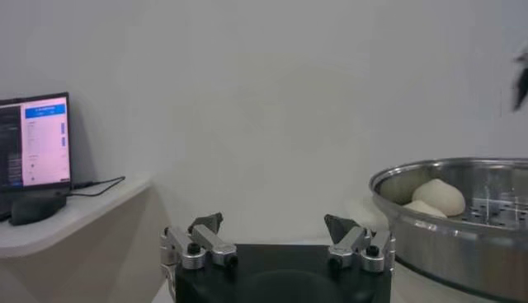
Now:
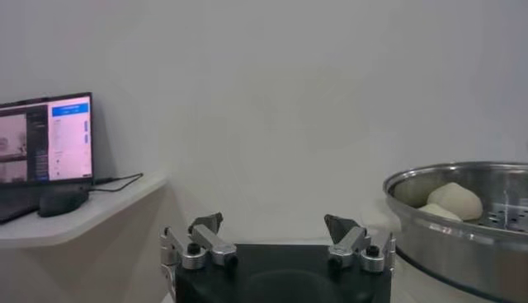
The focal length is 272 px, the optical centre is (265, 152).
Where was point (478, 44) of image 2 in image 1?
[457, 43]
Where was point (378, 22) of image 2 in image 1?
[361, 21]
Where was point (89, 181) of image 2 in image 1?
[67, 186]
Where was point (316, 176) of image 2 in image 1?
[302, 175]
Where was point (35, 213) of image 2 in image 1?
[7, 221]
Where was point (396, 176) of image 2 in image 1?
[382, 174]
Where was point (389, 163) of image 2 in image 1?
[374, 161]
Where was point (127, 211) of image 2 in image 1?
[109, 215]
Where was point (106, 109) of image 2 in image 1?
[85, 110]
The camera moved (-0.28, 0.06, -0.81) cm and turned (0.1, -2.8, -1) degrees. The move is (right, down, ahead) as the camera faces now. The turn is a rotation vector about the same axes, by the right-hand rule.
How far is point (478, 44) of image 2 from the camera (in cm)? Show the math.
In image 1: (457, 43)
Lens distortion: small
With the camera's turn undone = (457, 43) rotated by (-0.1, 2.8, 1) degrees = (479, 43)
Shift in x = 479 - 478 = 1 px, too small to triangulate
Depth ~ 59.8 cm
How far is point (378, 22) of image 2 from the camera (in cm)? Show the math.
In image 1: (361, 21)
Lens distortion: small
With the camera's turn undone = (361, 21) rotated by (-0.1, 2.8, 1) degrees = (378, 21)
Shift in y = 21 - 22 = -1 px, too small to triangulate
Depth ~ 62.5 cm
